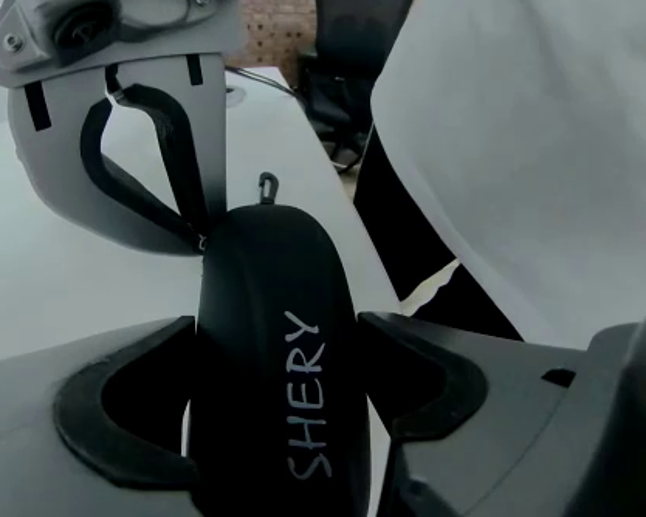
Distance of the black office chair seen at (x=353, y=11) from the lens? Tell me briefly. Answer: About 27.0 in from the camera.
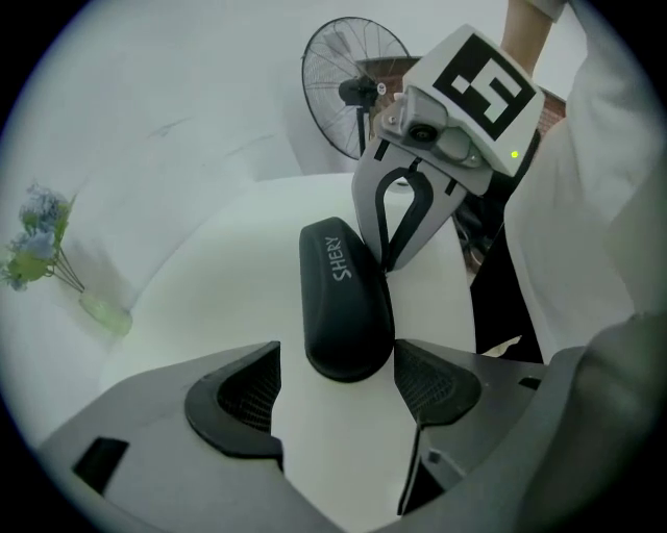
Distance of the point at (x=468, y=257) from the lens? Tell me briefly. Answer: About 37.9 in from the camera.
